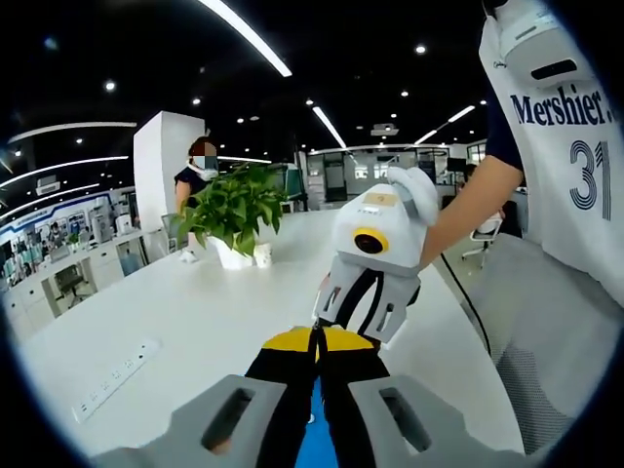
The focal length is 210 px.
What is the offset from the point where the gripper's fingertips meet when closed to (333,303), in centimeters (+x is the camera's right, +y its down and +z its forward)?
(1.3, 0.3, 6.0)

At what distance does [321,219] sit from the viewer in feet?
4.429

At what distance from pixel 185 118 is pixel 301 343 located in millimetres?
3842

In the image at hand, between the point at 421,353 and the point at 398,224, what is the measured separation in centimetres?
23.8

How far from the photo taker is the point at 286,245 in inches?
34.45

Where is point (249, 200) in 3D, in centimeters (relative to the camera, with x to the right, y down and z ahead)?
(-19.4, -10.0, 57.2)

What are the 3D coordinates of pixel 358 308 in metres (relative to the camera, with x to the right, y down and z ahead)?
(0.086, 0.148, 0.387)

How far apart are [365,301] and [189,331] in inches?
14.86

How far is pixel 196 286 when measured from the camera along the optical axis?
21.33 inches

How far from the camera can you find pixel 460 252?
2.397 m

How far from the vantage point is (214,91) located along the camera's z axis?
2329 millimetres

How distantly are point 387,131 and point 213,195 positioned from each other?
5.274m

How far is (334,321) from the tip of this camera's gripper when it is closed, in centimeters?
5.5

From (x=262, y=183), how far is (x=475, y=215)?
1.883 ft

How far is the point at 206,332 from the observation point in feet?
1.090

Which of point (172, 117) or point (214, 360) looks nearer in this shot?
point (214, 360)

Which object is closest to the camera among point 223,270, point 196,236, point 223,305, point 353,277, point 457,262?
point 353,277

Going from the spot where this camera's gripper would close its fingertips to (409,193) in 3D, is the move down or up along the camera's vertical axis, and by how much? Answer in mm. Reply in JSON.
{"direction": "up", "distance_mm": 90}

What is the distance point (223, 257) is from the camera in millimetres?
650

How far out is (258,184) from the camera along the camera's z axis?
2.018 ft

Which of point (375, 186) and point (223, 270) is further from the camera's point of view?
point (223, 270)

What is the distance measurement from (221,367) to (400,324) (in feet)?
0.909

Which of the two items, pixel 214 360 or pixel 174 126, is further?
pixel 174 126

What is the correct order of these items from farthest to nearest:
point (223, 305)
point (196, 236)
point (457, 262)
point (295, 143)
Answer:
point (457, 262) > point (295, 143) > point (196, 236) > point (223, 305)

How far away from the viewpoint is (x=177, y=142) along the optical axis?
247.2 cm

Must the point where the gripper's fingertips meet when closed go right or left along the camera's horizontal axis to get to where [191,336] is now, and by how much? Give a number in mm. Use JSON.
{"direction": "left", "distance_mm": 249}

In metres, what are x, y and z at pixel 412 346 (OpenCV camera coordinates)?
(0.151, 0.174, 0.259)
